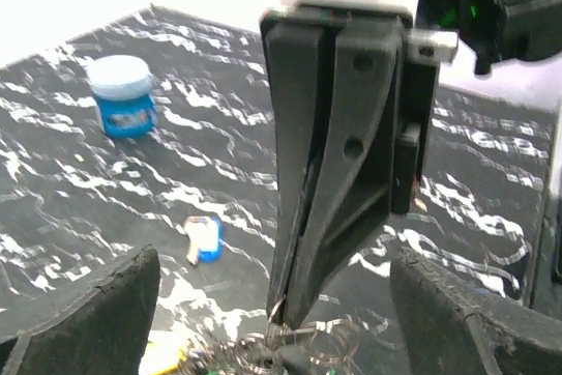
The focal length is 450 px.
**Which half, bottom or top, does the blue tin at (119, 73) occupy after the frame is given a three-quarter turn clockwise?
(A) bottom
(B) top**
A

**To shove the blue tin at (119, 73) toward the middle of the image, which side of it do you press on, right or left?
(A) left
(B) right**
A

